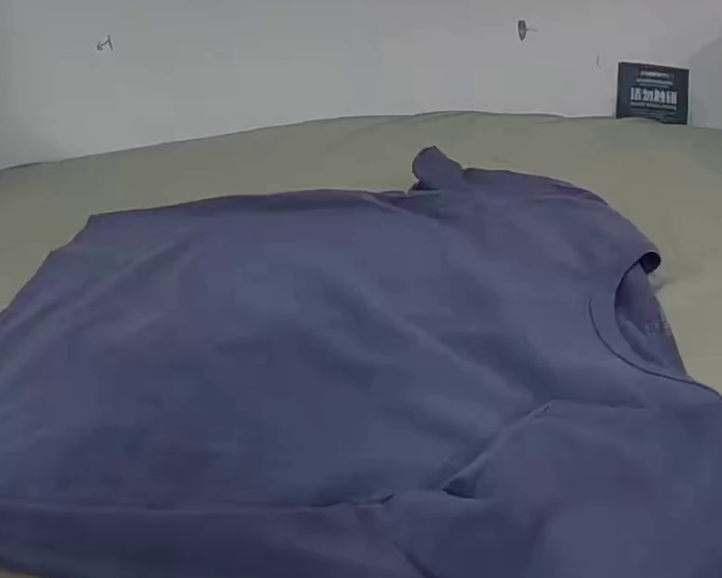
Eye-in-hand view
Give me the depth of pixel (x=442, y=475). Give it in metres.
Close to 0.250m.
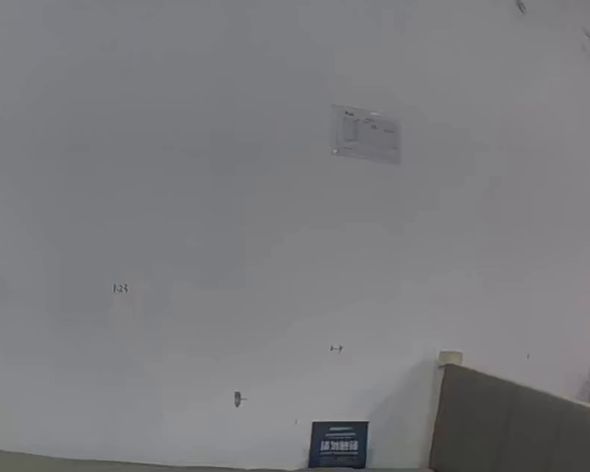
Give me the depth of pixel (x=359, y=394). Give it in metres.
Close to 1.158m.
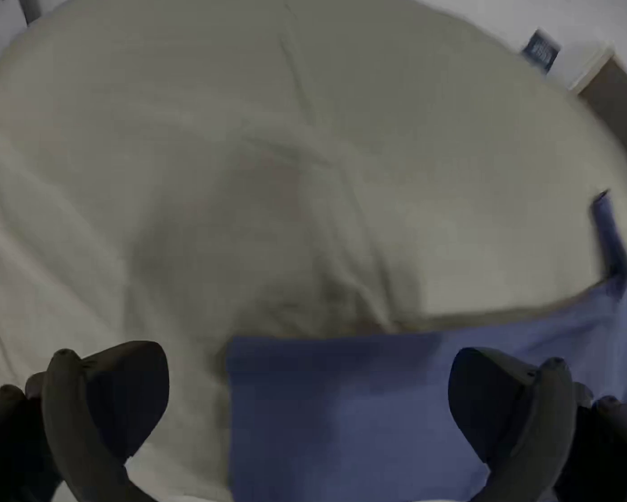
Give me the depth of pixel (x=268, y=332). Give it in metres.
Close to 0.111m.
